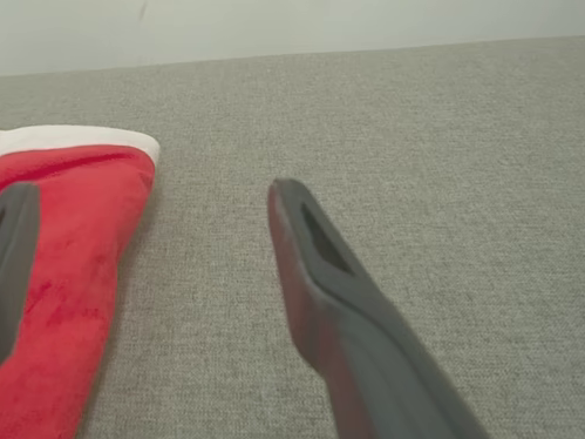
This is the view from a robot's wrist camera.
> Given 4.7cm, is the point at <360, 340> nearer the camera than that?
No
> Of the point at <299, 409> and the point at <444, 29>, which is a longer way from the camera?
The point at <444, 29>
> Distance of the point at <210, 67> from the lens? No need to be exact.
~43cm
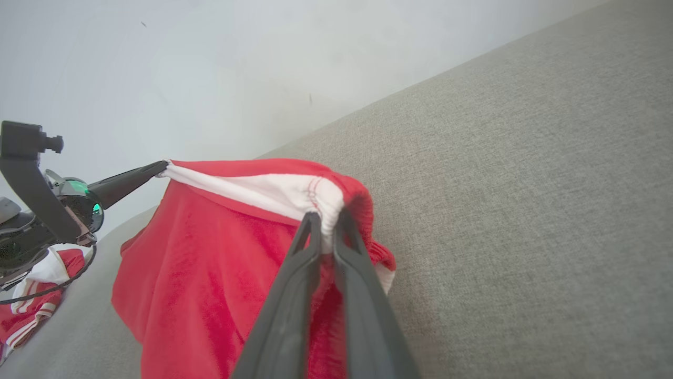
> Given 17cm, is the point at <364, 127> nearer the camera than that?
No
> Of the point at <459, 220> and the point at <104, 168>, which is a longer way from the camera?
The point at <104, 168>
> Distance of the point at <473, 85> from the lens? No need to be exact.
~24cm
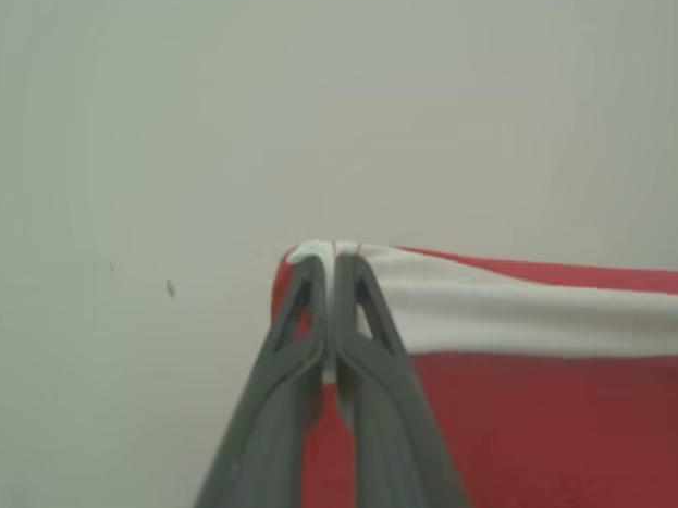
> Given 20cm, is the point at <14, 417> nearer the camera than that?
No
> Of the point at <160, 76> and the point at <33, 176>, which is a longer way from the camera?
The point at <160, 76>
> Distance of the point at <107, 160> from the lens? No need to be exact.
~27cm
